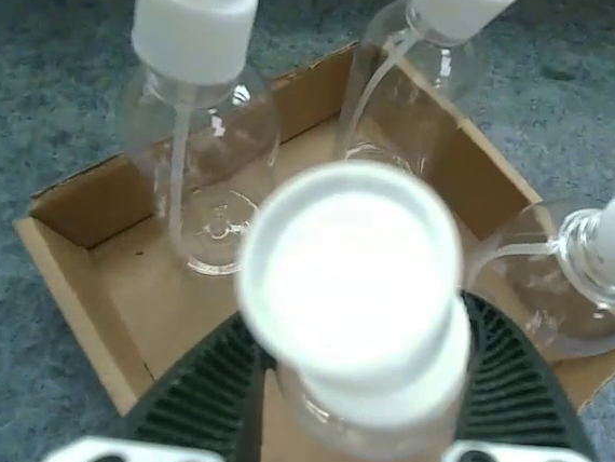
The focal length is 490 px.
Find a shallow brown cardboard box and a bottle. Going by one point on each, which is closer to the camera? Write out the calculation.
Shallow brown cardboard box: pixel (137, 312), depth ≈ 18.2 cm
Bottle: pixel (200, 130), depth ≈ 11.4 cm
Depths: 11.4 < 18.2
Answer: bottle
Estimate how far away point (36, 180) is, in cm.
19.8
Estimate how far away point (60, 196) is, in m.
0.157
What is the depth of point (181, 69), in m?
0.096
